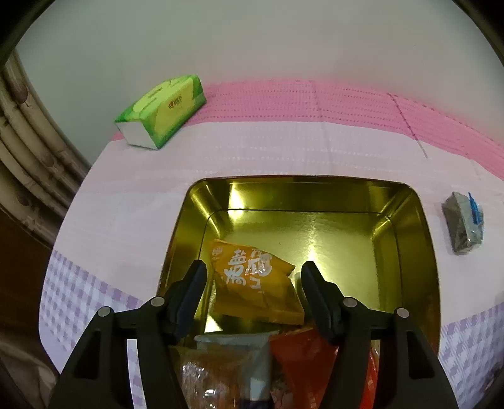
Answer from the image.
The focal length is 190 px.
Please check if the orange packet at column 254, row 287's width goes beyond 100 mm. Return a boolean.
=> False
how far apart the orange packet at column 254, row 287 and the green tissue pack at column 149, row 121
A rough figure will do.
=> 248 mm
